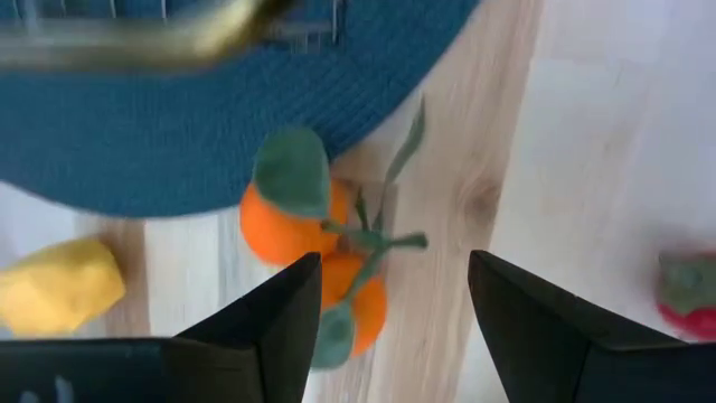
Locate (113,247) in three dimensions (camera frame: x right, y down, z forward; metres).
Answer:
(-0.138, 0.024, 0.200)

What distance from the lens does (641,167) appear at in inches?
5.60

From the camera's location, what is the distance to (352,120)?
15.7 cm

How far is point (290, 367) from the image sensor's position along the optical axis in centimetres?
7.6

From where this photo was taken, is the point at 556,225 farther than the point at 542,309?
Yes

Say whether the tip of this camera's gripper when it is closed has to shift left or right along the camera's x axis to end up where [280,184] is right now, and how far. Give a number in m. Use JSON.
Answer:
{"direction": "left", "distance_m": 0.039}

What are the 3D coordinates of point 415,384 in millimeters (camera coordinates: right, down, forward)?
(28, 93, 187)

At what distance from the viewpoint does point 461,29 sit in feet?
0.463

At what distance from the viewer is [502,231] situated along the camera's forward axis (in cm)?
15.9

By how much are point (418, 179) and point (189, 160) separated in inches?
4.35

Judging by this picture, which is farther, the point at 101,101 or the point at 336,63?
the point at 101,101

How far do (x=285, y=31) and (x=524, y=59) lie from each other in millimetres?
98

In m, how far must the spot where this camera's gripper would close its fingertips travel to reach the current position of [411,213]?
0.058

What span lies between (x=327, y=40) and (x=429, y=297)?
0.124 m

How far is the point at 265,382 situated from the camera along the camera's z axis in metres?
0.063

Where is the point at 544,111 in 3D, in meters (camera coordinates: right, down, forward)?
(0.073, -0.037, 0.144)

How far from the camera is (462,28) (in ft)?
0.463

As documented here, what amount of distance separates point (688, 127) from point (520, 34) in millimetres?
72

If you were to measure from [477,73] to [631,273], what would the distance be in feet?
0.353

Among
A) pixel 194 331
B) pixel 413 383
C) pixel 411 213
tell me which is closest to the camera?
pixel 194 331

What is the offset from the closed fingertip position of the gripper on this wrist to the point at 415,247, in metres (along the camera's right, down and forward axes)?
(0.015, 0.001, 0.058)

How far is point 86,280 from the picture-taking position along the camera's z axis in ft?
0.554

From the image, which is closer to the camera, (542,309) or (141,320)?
(542,309)

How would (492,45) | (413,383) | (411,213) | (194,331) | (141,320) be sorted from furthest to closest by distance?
(141,320), (413,383), (411,213), (492,45), (194,331)

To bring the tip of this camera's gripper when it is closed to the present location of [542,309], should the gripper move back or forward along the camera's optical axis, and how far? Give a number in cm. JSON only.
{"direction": "back", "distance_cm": 4.0}

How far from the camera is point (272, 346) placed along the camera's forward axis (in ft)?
0.215

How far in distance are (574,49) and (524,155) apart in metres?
0.043
